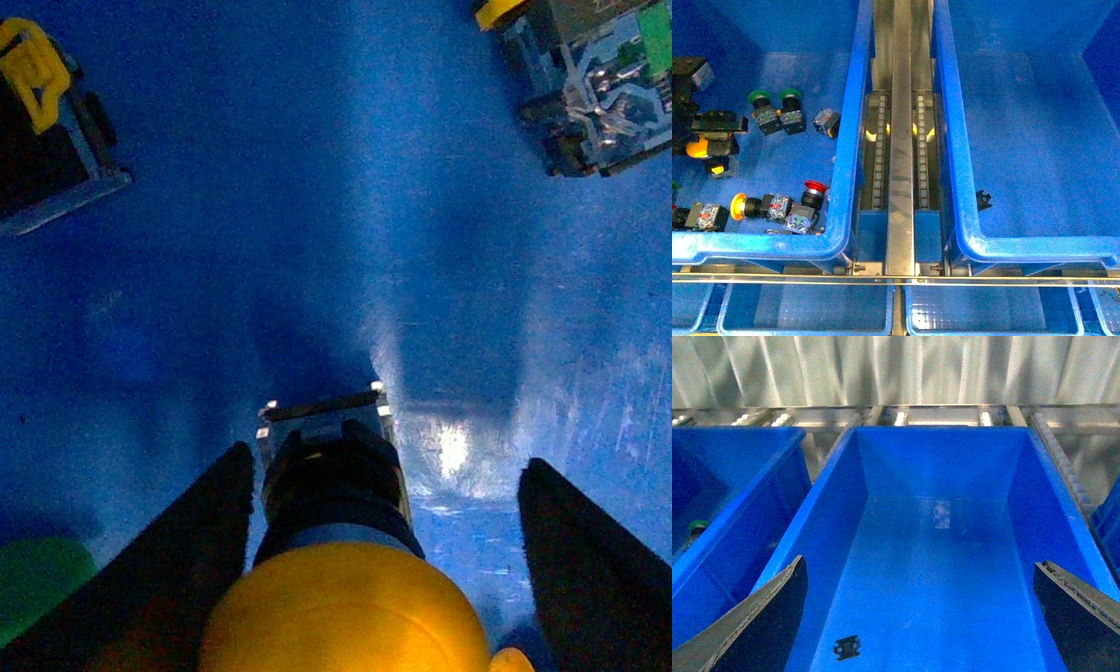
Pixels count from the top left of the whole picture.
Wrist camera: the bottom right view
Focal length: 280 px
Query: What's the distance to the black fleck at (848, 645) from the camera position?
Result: Maybe 39 cm.
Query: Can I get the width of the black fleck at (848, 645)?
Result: Somewhere near 4 cm.
